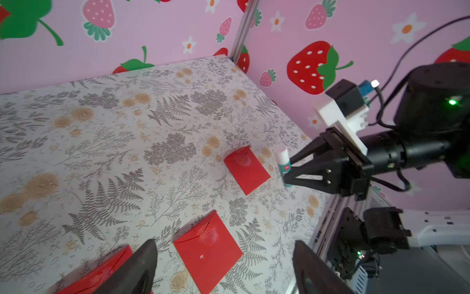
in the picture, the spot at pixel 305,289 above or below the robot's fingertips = below
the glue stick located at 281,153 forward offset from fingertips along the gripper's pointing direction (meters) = 0.17
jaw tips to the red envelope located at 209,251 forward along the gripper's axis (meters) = 0.15
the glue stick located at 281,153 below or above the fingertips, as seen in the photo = above
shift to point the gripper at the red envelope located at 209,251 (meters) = 0.04 left, 0.24 down
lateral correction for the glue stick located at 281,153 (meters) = 0.08 right
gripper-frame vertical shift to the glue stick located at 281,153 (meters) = 0.03 down
